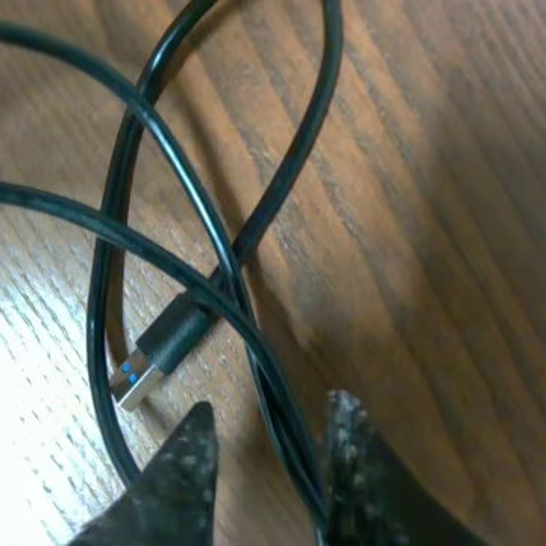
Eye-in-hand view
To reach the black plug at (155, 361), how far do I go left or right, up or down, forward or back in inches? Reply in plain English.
Should be 1.0 in to the left, 0.1 in up and 1.0 in forward.
